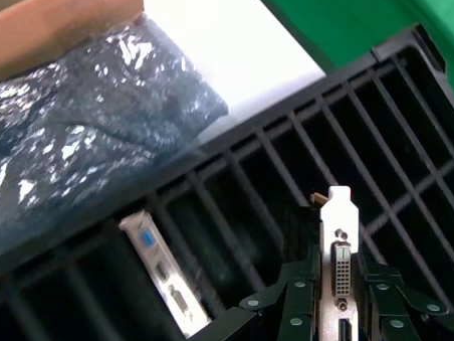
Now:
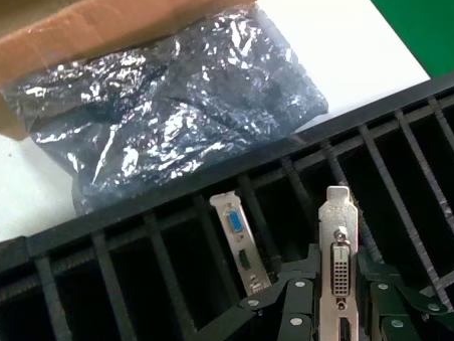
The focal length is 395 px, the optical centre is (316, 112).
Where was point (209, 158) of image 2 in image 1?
[114, 175]
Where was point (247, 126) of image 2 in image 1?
[150, 138]
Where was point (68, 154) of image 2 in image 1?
out of view
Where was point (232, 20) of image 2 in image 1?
[120, 40]
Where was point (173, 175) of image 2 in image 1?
[78, 199]
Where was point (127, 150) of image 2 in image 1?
[21, 183]
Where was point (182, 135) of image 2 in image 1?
[82, 157]
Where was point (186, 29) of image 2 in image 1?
[71, 52]
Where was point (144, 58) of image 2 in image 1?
[28, 87]
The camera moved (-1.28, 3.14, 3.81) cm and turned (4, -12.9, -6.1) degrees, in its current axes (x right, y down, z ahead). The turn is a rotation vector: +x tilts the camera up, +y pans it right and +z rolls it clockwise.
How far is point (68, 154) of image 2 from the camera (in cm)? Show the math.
In image 1: out of view, so can't triangulate
Depth by eye ≈ 36.6 cm
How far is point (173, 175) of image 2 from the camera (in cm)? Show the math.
In image 1: (78, 199)
Lens distortion: small
Without the rotation = (78, 199) rotated by (-4, 12.9, 6.1) degrees = (175, 199)
Disparity in y = 199 - 175 = 24 px
Pixels from centre = 199 - 112 = 87 px
Depth = (focal length · move down - pixels from centre · move ahead) / disparity = (395 · 3.14 - 87 · 3.81) / 24 = (1240.3 - 331.47) / 24 = 908.83 / 24 = 37.9 cm
